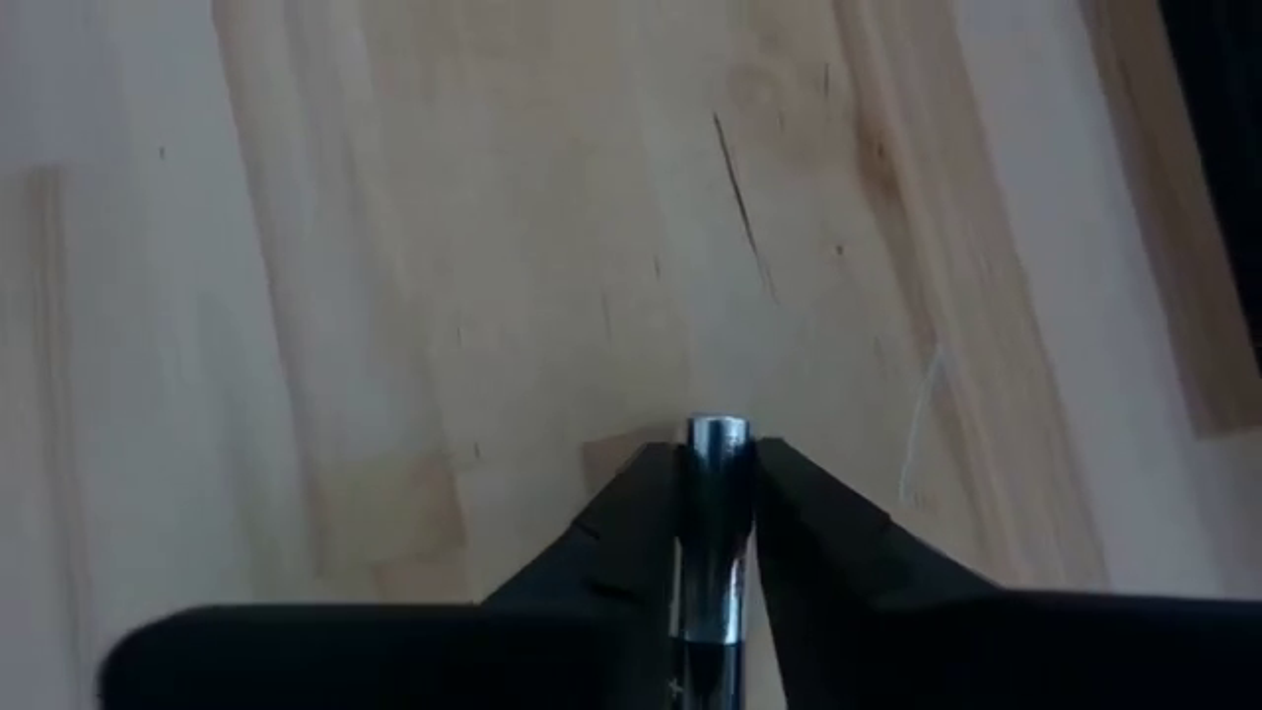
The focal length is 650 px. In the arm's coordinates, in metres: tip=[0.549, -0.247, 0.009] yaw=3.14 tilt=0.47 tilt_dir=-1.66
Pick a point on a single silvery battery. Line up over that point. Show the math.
Single silvery battery: pixel (714, 517)
Where the gripper would land: (697, 469)
Gap right in the picture: about 0.001 m
Gap up in the picture: about -0.006 m
Picture right, in the arm's axes = (cos(yaw), sin(yaw)) = (cos(3.14), sin(3.14)) = (-1.000, 0.002)
Picture up, in the arm's axes = (-sin(yaw), cos(yaw)) = (-0.002, -1.000)
Move = gap right * picture right + gap up * picture up = 0.001 * (-1.000, 0.002) + (-0.006) * (-0.002, -1.000) = (-0.001, 0.006) m
Target = tip + move = (0.549, -0.247) + (-0.001, 0.006) = (0.548, -0.241) m
Distance to move = sqrt((-0.001)^2 + 0.006^2) = 0.006 m
Lined up before moving (within 0.02 m)? 0.006 < 0.02, so yes
